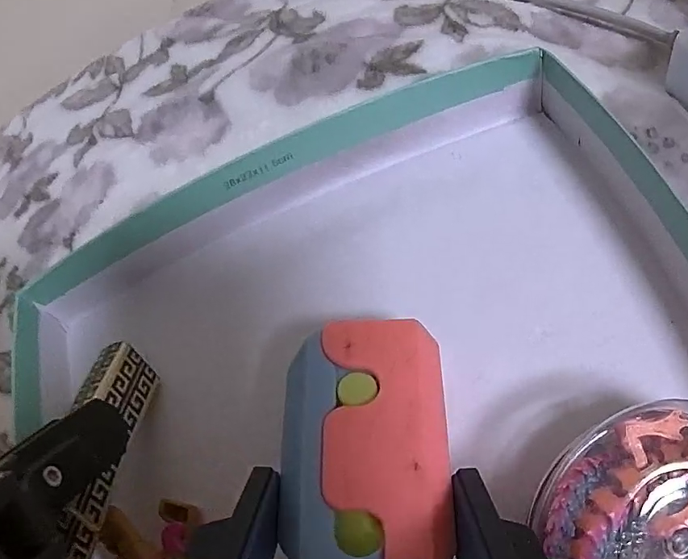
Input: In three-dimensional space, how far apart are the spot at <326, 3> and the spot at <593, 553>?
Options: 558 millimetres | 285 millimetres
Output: 285 millimetres
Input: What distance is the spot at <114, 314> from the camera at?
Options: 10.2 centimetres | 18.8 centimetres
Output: 18.8 centimetres
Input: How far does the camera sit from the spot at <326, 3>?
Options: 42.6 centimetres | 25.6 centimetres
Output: 25.6 centimetres
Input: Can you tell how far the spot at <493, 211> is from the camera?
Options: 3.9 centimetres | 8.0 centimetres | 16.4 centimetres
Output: 16.4 centimetres
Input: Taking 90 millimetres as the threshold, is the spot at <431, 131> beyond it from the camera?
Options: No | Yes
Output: Yes
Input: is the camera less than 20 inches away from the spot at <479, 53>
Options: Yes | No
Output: Yes
